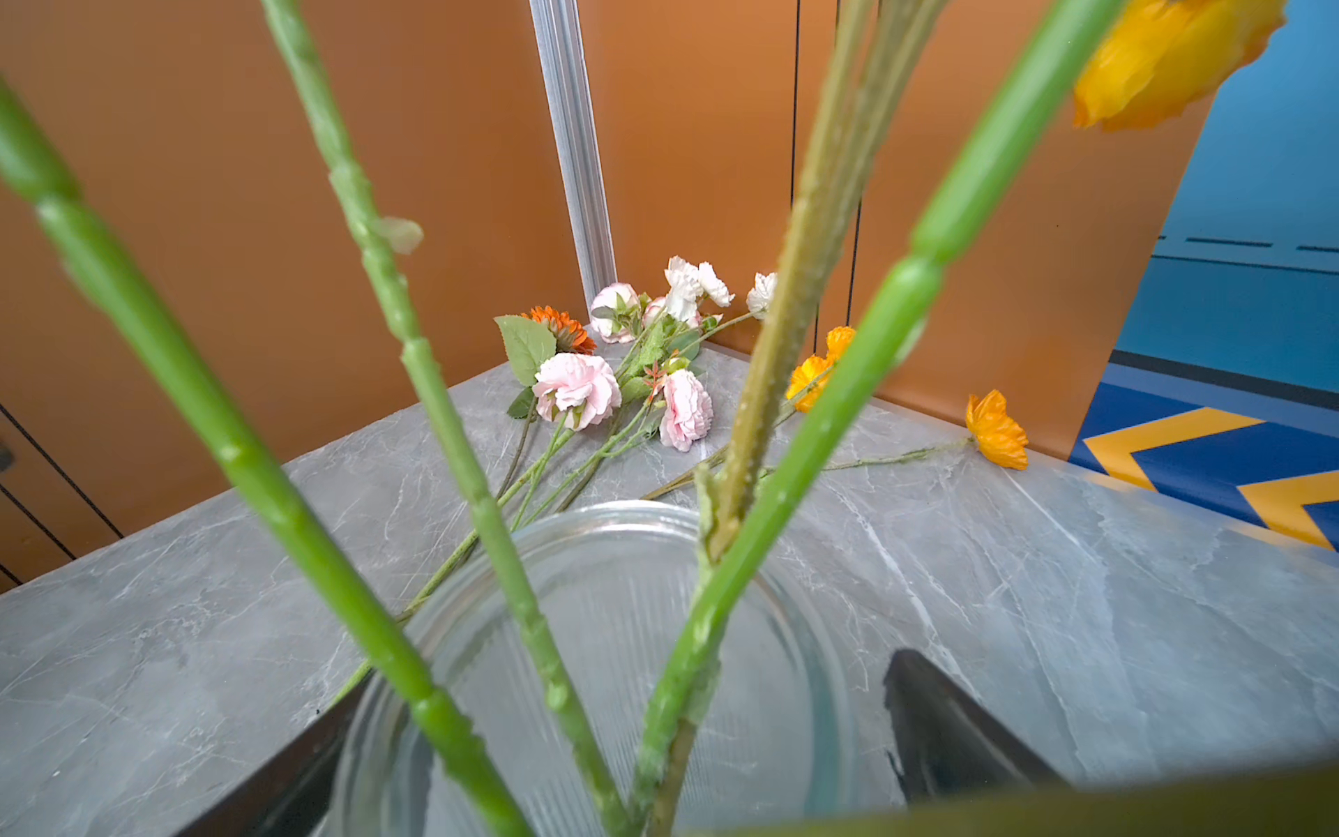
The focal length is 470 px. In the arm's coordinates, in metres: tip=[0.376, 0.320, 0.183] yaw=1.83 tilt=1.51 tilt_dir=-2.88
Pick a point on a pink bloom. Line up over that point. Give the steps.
Pink bloom: at (574, 388)
Spot straight below the gripper: below the image
Offset right in the image ~ -0.077 m
Offset up in the image ~ 0.316 m
Image right, in the arm's axes = (cos(yaw), sin(yaw)) = (cos(1.83), sin(1.83)) = (-0.256, 0.967)
Image up, in the arm's axes = (-sin(yaw), cos(yaw)) = (-0.967, -0.256)
Move = offset right * image right + offset up * image up = -0.077 * (-0.256, 0.967) + 0.316 * (-0.967, -0.256) = (-0.286, -0.155) m
Target = tip + move = (0.376, 0.320) + (-0.286, -0.155) = (0.090, 0.165) m
Length of the move = sqrt((-0.286)**2 + (-0.155)**2) = 0.325 m
Lined up before the move (within 0.02 m)? 0.325 >= 0.02, so no
